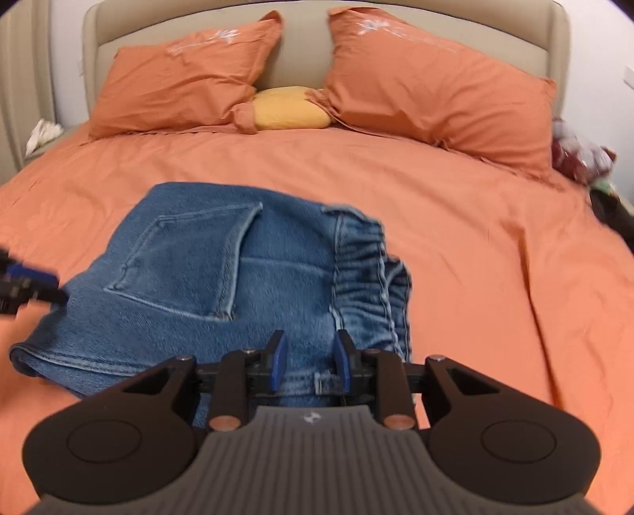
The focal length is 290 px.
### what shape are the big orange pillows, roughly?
They're roughly rectangular.

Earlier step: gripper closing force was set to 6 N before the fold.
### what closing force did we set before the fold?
6 N

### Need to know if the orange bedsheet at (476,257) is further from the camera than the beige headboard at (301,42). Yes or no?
no

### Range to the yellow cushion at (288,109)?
64.3 centimetres

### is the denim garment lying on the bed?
Yes, it's lying on the bed.

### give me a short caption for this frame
Gripper facing folded denim on a bed

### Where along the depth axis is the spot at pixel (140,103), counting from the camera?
64.8 centimetres

